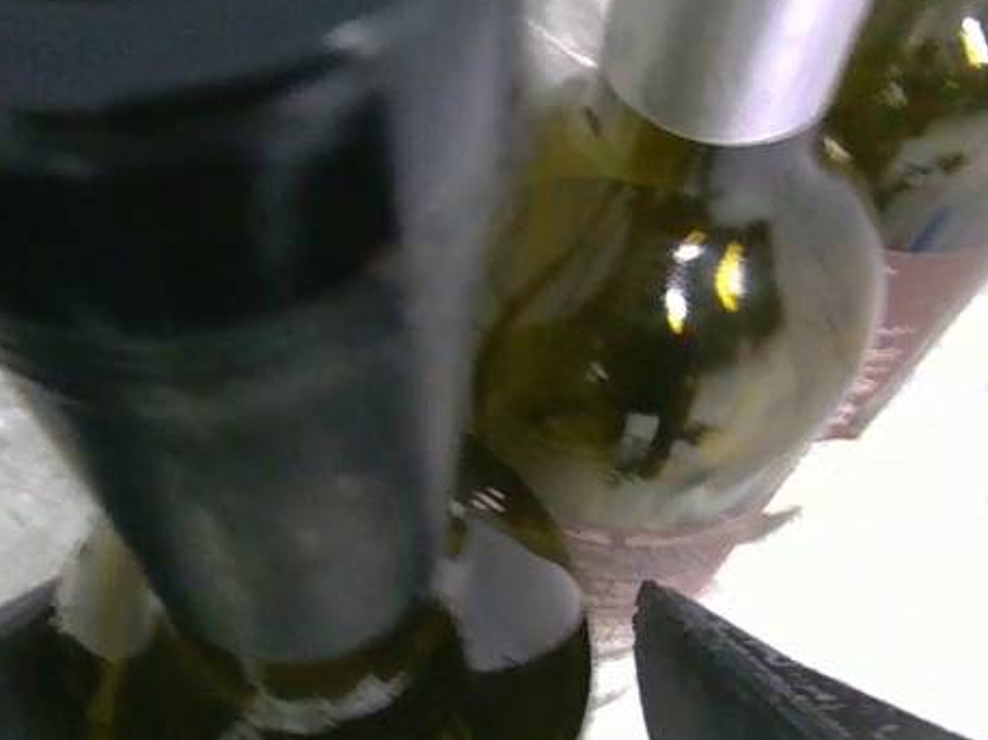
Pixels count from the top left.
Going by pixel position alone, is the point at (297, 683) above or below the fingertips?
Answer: below
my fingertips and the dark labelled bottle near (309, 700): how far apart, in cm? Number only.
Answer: 4.1
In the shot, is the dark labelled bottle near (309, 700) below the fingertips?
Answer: yes
